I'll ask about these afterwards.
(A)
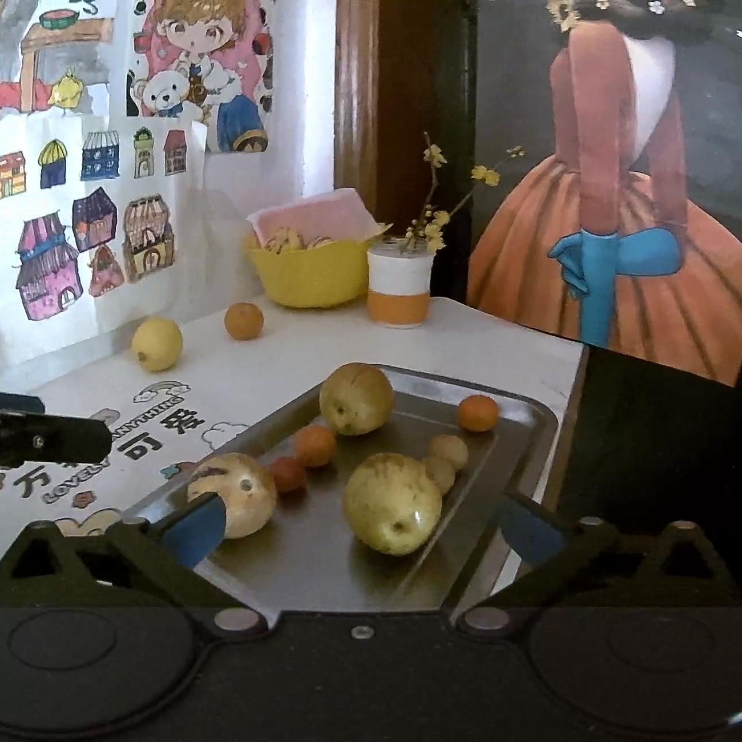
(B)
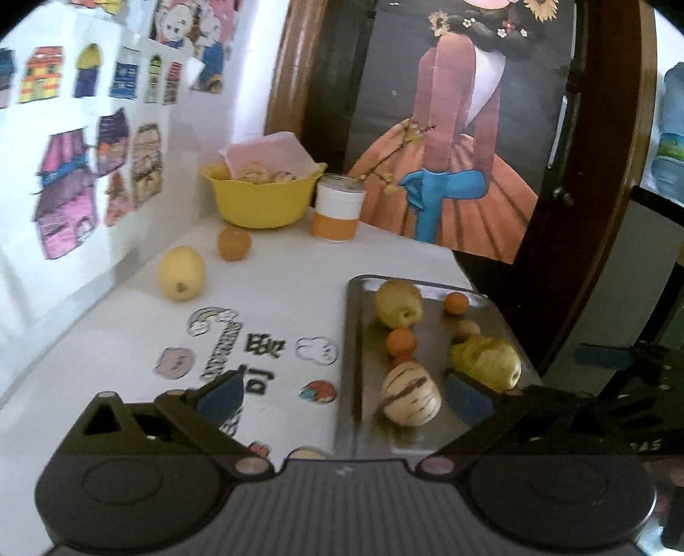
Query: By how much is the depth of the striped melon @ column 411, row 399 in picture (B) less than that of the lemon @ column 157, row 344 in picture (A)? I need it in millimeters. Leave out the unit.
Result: 186
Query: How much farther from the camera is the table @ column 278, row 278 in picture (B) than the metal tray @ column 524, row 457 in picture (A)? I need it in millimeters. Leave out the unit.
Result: 109
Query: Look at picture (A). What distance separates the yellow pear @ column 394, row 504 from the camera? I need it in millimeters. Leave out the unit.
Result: 196
